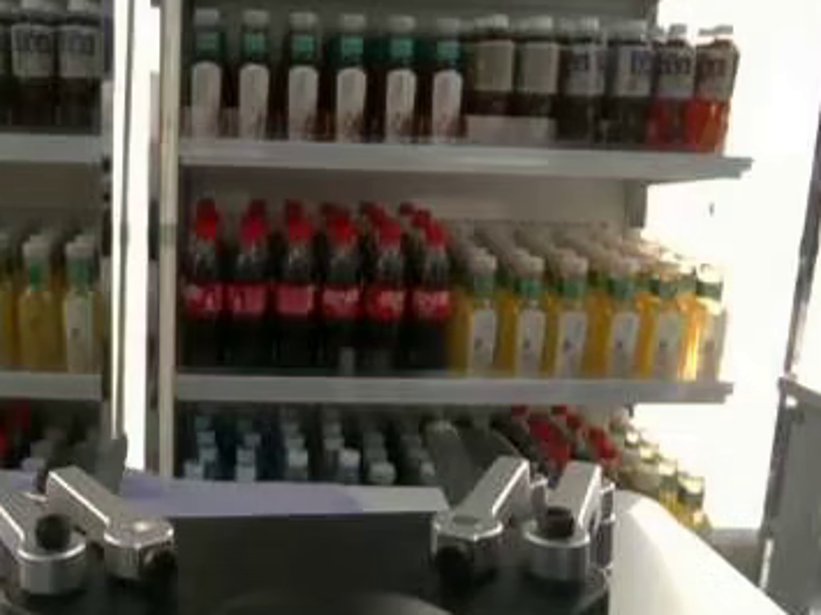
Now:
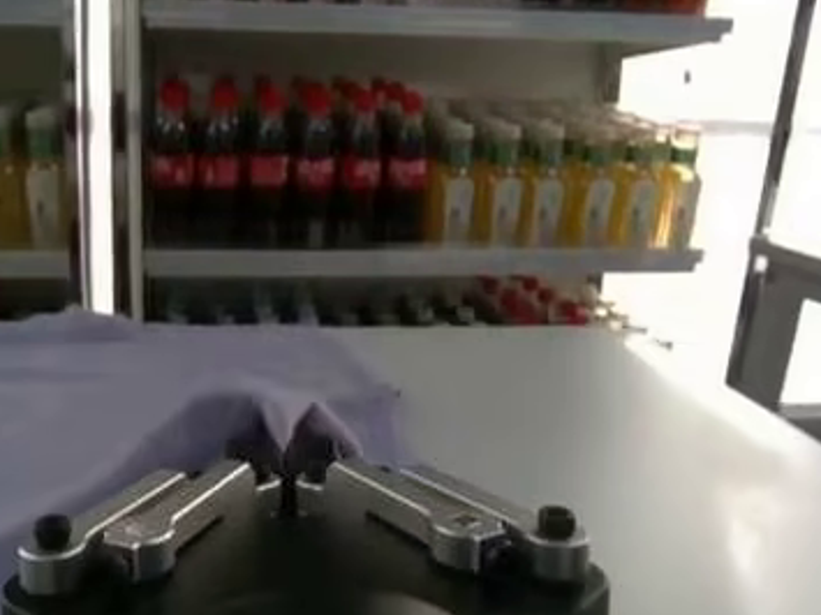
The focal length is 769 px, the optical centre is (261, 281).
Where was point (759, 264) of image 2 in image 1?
[789, 402]
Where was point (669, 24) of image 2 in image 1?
[690, 161]
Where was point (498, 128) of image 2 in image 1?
[521, 260]
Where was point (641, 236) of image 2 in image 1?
[669, 368]
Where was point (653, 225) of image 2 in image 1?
[681, 357]
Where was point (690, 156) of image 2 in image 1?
[715, 289]
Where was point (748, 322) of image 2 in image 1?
[782, 457]
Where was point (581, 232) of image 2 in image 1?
[607, 363]
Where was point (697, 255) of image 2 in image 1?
[727, 388]
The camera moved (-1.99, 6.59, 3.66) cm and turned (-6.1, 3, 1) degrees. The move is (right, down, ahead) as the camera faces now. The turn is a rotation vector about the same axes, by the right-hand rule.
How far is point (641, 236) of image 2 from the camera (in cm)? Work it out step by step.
In image 1: (669, 368)
Lens distortion: small
Corrected for the turn = (669, 368) rotated by (6.1, -3, -1) degrees = (617, 278)
Parallax in y = 278 − 236 = 42 px
Pixels from centre = 278 − 281 = -3 px
Depth = (focal length × move down − pixels from centre × move ahead) ÷ parallax = (769 × 6.59 − (-3) × 3.66) ÷ 42 = (5067.71 − (-10.98)) ÷ 42 = 5078.69 ÷ 42 = 120.9 cm
